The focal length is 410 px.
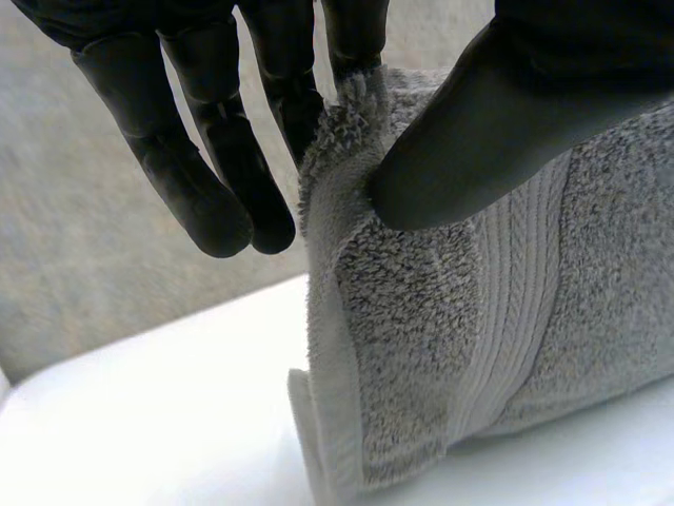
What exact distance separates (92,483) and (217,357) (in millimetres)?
175

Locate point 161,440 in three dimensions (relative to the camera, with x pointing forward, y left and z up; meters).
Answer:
(0.364, 0.157, -0.163)

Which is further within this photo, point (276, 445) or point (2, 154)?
point (2, 154)

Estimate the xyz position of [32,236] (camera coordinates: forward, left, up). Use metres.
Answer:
(0.545, 0.407, 0.026)

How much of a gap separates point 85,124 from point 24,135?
0.071 meters

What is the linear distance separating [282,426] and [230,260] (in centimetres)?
35.8

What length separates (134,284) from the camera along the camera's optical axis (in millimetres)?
605

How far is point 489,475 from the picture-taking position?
25.4cm

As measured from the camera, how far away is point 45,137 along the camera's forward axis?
52.7 centimetres

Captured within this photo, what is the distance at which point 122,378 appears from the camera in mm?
487

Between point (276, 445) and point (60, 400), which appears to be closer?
point (276, 445)

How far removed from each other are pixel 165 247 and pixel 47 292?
0.540ft

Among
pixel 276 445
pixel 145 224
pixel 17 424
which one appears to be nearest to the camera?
pixel 276 445

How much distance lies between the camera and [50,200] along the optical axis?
0.544 m

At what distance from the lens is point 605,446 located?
0.257 m

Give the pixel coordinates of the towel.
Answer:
(464,337)

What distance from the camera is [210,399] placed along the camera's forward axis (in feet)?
1.341

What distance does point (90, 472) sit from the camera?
34.7 centimetres
